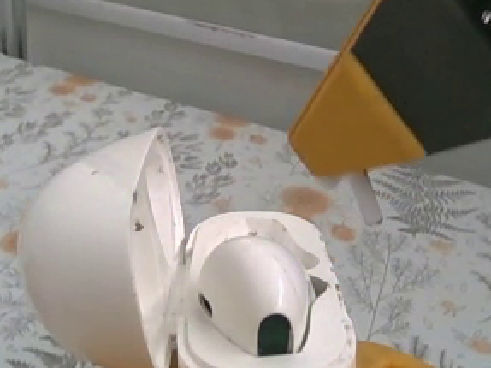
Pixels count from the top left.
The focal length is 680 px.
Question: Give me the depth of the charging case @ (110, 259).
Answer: 0.070 m

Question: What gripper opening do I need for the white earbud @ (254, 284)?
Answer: 0.013 m

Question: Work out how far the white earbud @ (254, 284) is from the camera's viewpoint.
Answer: 0.071 m

